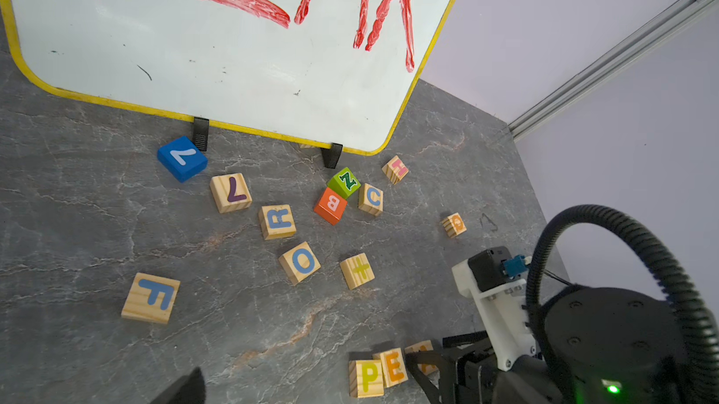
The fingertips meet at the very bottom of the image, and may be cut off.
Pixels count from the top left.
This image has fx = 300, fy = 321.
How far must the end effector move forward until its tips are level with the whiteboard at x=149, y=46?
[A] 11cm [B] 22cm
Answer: [B] 22cm
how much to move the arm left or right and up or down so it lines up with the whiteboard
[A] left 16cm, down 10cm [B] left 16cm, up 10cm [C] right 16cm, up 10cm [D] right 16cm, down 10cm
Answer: [B] left 16cm, up 10cm
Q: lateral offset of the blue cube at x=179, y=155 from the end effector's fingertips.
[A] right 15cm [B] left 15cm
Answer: [B] left 15cm
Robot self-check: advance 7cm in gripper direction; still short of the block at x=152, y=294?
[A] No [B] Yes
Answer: [B] Yes
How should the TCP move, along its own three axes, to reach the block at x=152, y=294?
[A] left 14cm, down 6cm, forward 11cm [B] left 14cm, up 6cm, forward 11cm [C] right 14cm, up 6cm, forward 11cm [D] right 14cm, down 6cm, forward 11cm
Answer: [A] left 14cm, down 6cm, forward 11cm
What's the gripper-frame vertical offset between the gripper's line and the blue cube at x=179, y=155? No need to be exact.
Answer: Up 2cm.
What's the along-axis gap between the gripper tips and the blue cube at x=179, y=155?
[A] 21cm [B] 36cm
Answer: [A] 21cm
